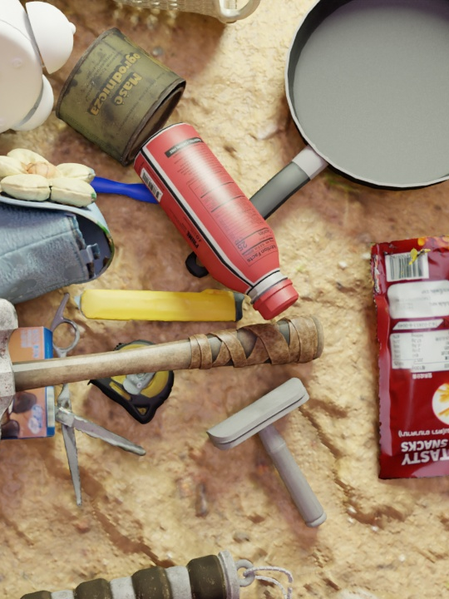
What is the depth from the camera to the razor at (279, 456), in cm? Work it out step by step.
Edges: (250, 404), (323, 522)
True size across the view ≈ 11.7 cm
Size in the image = sqrt((323 - 250)^2 + (522 - 404)^2) = 139 px
Focal length ≈ 760 px
Depth = focal length * true size / size in the image = 760 * 11.7 / 139 = 64.0 cm
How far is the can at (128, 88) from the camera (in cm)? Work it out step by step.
Edges: (76, 62), (162, 127)
True size across the view ≈ 9.2 cm
Size in the image = sqrt((162 - 76)^2 + (127 - 62)^2) = 108 px
Depth = focal length * true size / size in the image = 760 * 9.2 / 108 = 64.7 cm
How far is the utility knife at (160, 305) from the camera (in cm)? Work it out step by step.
Edges: (78, 305), (242, 306)
True size across the view ≈ 14.0 cm
Size in the image = sqrt((242 - 78)^2 + (306 - 305)^2) = 164 px
Depth = focal length * true size / size in the image = 760 * 14.0 / 164 = 64.9 cm
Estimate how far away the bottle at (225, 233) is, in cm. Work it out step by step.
Edges: (152, 136), (284, 311)
True size across the view ≈ 18.1 cm
Size in the image = sqrt((284 - 152)^2 + (311 - 136)^2) = 219 px
Depth = focal length * true size / size in the image = 760 * 18.1 / 219 = 62.8 cm
